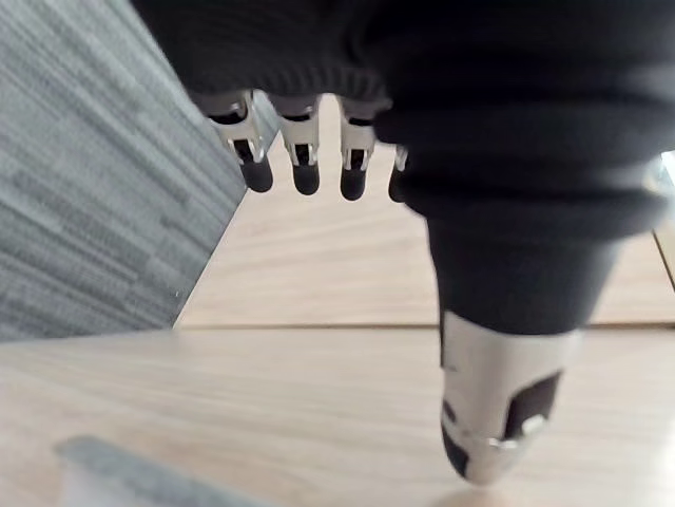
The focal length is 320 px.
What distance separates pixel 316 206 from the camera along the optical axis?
0.67 metres

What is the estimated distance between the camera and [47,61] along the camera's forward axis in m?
0.56

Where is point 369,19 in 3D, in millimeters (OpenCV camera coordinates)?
(4, -41, 55)

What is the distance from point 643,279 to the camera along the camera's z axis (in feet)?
1.06

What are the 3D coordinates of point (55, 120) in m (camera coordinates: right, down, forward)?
(-0.512, -0.246, 0.561)

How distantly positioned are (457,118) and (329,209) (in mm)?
603

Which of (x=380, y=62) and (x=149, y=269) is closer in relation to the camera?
(x=380, y=62)

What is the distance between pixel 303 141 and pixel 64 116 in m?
0.66

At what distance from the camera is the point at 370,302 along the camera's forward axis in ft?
1.48

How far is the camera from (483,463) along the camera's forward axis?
0.09 metres

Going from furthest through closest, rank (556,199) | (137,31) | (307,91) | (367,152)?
1. (137,31)
2. (367,152)
3. (307,91)
4. (556,199)

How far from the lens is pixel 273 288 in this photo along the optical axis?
57.3 centimetres

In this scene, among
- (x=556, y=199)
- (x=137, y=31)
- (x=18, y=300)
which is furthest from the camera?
(x=137, y=31)

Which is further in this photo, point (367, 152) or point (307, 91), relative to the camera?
point (367, 152)

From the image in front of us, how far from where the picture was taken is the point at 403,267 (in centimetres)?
46.1

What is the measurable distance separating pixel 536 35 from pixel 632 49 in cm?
1.0

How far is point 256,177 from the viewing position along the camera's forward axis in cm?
18.3

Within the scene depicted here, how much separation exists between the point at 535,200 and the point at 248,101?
0.345 ft

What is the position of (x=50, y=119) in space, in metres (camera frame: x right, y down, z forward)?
(-0.517, -0.245, 0.555)

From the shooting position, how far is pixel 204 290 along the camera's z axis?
685 mm

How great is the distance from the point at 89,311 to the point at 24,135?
1.015 feet

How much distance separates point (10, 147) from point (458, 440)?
73.9 centimetres

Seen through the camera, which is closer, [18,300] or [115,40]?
[18,300]
